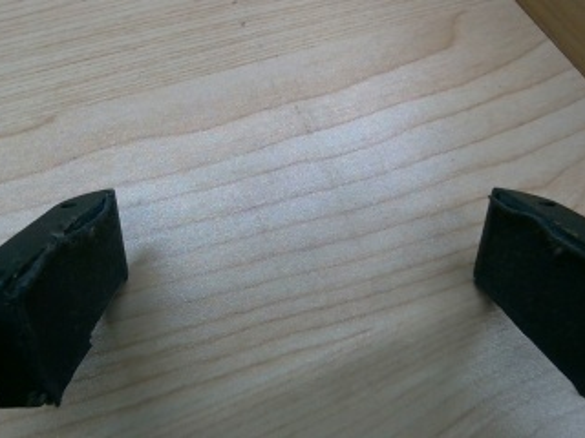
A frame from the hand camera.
[request] How far does the surface at (390,311) lie from the point of view of this shot in centimeters?
[reply] Its depth is about 9.3 centimetres.
[request] Distance of the surface at (231,349) from camera < 20 centimetres?
[reply] Yes
[request] Depth to the surface at (81,312), please. (Unit: centimeters)
[reply] Around 6.7 centimetres.
[request] What distance separates the surface at (567,159) from the camera in centimeters?
[reply] 11.3 centimetres, roughly.
[request] please estimate depth for the surface at (125,232)
(Unit: centimeters)
[reply] The surface at (125,232) sits about 9.6 centimetres away.
[request] Give the depth of the surface at (183,208) relative to the camera. (Unit: centimeters)
[reply] It's roughly 10.0 centimetres from the lens.
[request] Could you estimate how far the surface at (203,291) is from the camera in centimeters?
[reply] About 9.2 centimetres from the camera.
[request] Measure the straight-line distance from the surface at (231,349) to the surface at (183,208). (Unit: centimeters)
[reply] Somewhere around 3.7 centimetres.
